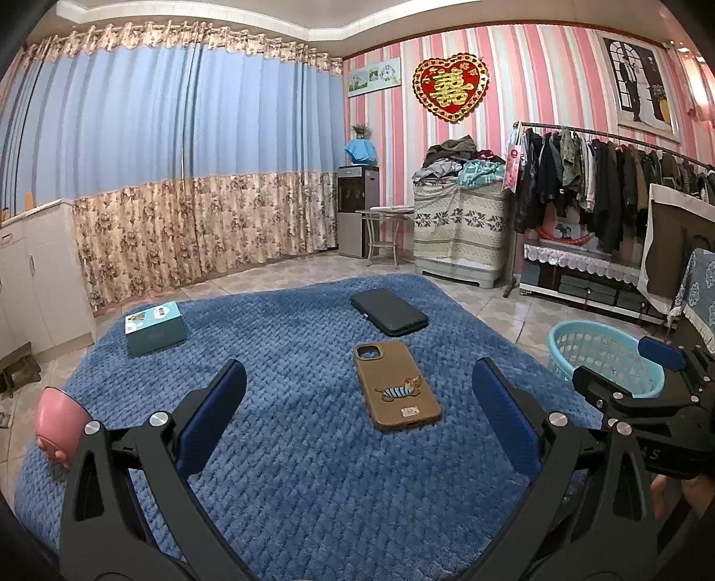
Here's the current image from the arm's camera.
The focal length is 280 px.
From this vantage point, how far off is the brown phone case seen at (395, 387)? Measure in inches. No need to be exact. 12
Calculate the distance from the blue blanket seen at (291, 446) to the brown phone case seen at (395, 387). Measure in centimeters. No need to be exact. 14
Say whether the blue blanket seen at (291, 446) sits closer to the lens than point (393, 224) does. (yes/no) Yes
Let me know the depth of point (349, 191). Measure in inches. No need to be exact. 117
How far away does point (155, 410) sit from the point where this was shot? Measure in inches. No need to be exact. 9
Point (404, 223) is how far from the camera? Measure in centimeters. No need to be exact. 278
